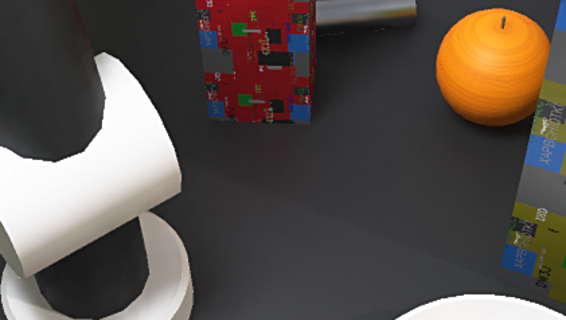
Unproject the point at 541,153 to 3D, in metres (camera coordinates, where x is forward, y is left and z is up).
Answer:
(0.608, -0.143, 0.003)

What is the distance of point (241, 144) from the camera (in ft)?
2.601

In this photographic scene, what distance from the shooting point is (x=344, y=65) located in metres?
0.840

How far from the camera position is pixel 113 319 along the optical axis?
26.05 inches

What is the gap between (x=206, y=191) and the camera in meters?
0.766

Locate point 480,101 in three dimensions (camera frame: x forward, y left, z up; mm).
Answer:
(752, -135, 40)

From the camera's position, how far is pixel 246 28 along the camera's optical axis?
0.733m

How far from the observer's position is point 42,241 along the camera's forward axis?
0.563 meters

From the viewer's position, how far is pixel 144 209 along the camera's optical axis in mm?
602

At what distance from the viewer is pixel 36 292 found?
676 mm

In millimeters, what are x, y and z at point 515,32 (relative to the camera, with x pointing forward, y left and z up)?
(749, -158, 86)

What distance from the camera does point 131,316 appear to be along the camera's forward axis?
663 mm
